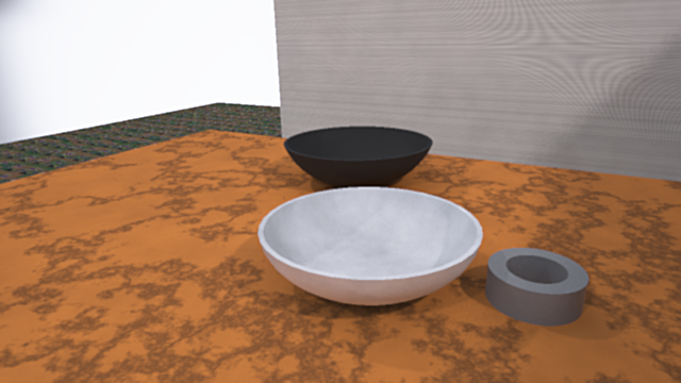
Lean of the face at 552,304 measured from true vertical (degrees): 0 deg
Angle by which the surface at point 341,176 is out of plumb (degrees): 40 deg
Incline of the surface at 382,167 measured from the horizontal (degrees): 61 deg
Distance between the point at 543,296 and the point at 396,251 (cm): 10.1 cm
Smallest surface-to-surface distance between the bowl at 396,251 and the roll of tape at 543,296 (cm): 0.9 cm
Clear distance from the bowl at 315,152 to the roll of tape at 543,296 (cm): 14.5 cm
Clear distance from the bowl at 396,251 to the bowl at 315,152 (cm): 5.5 cm
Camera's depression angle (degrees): 20 deg
